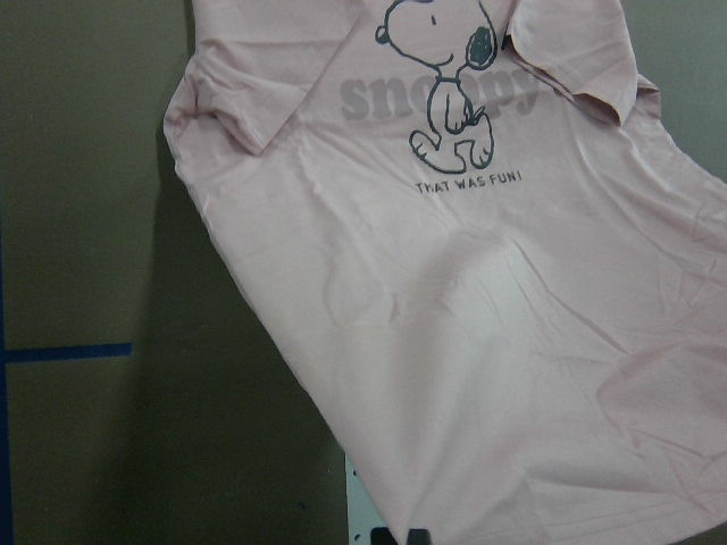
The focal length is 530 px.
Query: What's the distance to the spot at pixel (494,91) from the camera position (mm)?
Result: 483mm
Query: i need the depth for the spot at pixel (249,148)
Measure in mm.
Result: 401mm
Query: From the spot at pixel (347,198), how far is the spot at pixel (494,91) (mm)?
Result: 187mm
